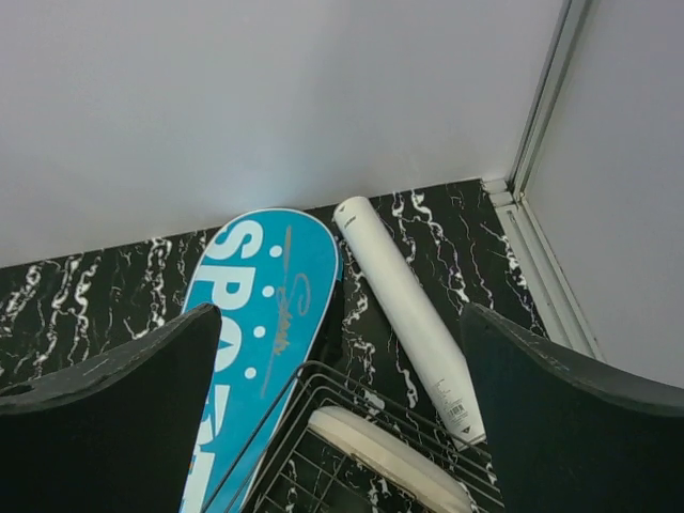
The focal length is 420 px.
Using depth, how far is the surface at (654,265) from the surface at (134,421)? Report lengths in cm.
The straight-line distance between the surface at (654,265) and the surface at (134,421) is 51.9 centimeters.
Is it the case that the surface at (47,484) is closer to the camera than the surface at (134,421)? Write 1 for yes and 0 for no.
1
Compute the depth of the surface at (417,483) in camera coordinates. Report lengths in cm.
The distance between the lens and the surface at (417,483) is 34.4 centimeters.
